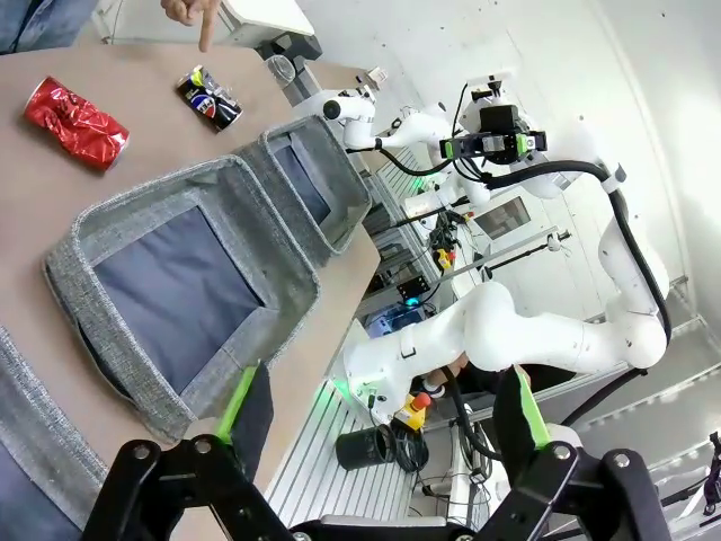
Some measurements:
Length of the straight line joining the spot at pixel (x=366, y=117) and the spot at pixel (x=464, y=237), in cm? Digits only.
150.5
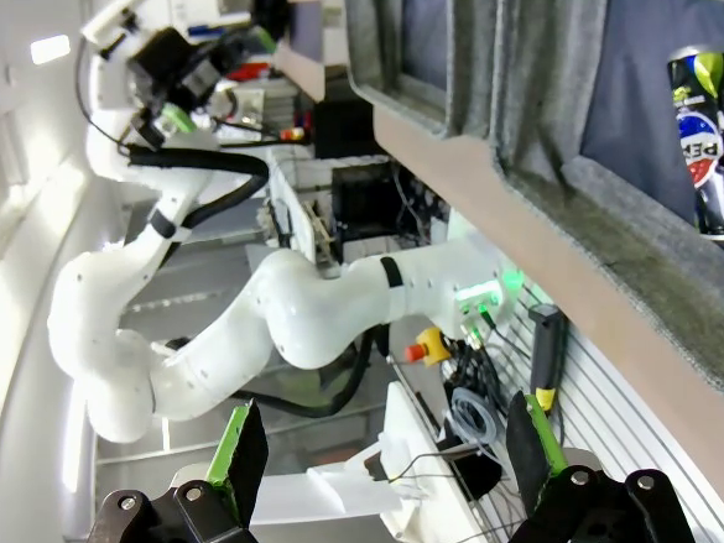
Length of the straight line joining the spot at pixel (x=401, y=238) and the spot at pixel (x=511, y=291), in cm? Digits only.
225.2
